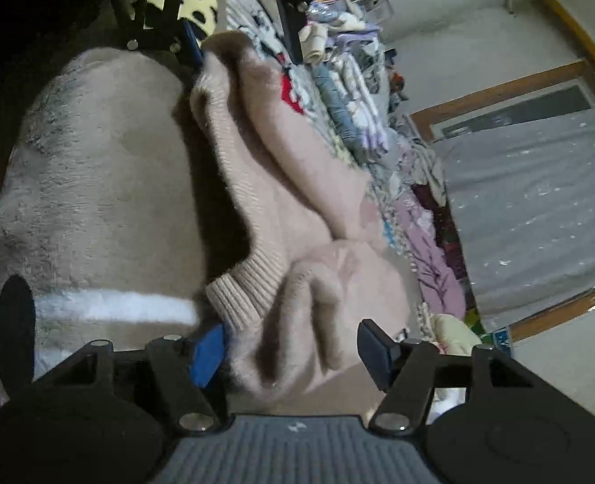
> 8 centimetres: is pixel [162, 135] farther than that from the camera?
yes
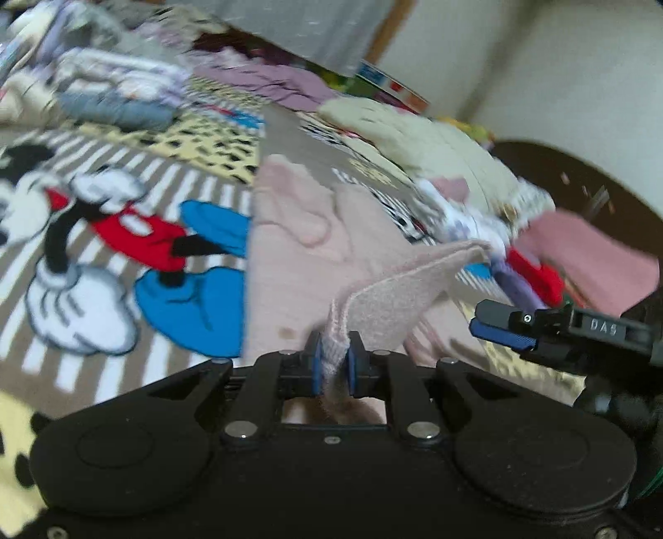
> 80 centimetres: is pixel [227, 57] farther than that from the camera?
yes
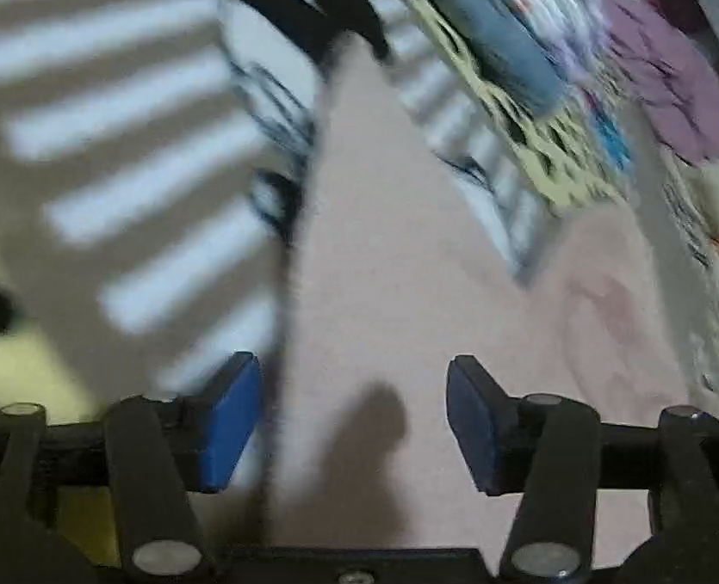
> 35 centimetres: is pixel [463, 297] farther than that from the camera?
no
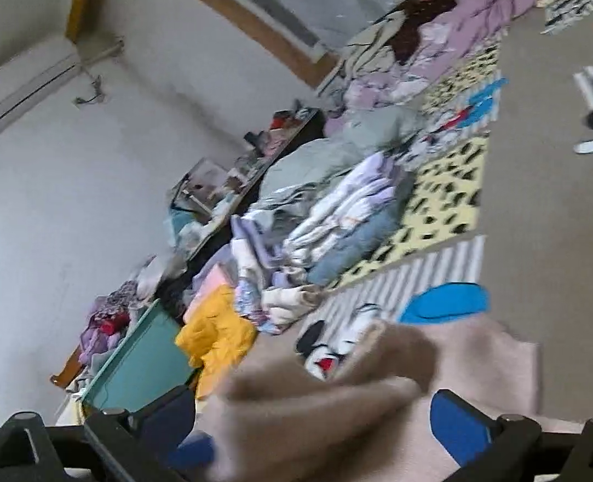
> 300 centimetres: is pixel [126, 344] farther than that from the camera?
no
